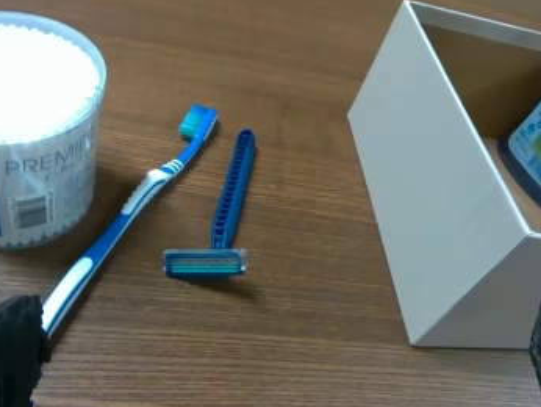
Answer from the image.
Q: What forward advance puts the fingertips level with the blue-and-white toothbrush @ (202, 116)? Report lengths in inches. Tell me briefly.
A: 9.3 in along the approach axis.
Q: Estimate the distance from the fingertips to the blue disposable razor @ (219, 260). Report lengths in inches. Tell me briefly.
A: 6.4 in from the fingertips.
Q: Need the left-right offset of the blue-and-white toothbrush @ (202, 116) wrt the fingertips. Report lengths in inches. Tell me briefly.
A: Roughly 2.3 in left.
